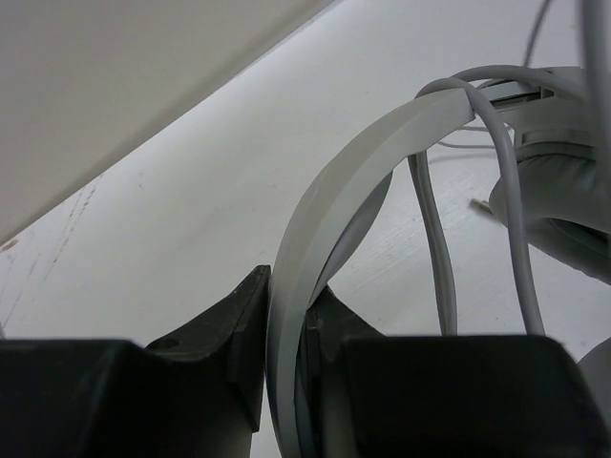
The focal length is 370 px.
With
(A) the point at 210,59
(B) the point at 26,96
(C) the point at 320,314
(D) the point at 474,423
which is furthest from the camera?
(A) the point at 210,59

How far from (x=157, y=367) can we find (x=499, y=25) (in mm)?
660

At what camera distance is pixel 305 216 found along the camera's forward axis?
4.23 inches

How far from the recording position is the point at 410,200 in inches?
19.43

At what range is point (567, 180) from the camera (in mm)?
137

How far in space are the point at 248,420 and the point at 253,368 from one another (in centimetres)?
1.1

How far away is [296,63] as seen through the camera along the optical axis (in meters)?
0.584

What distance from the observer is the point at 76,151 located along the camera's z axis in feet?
1.801

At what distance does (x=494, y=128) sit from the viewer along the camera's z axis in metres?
0.109

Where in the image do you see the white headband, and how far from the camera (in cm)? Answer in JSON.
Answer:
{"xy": [334, 191], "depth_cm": 10.0}

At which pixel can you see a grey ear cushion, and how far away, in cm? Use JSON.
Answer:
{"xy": [562, 191], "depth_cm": 13.9}

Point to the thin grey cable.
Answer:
(434, 248)

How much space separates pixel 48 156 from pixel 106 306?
230mm

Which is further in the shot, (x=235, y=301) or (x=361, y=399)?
(x=235, y=301)

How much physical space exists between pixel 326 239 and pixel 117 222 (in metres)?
0.554

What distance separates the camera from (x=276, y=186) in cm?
53.5

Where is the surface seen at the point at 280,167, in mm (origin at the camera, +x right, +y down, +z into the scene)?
(-40, -97, 541)

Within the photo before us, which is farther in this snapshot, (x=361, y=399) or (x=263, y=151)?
(x=263, y=151)

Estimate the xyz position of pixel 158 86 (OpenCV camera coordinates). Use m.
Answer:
(-0.220, -0.219, 0.547)

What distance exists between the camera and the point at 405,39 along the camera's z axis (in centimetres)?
55.9
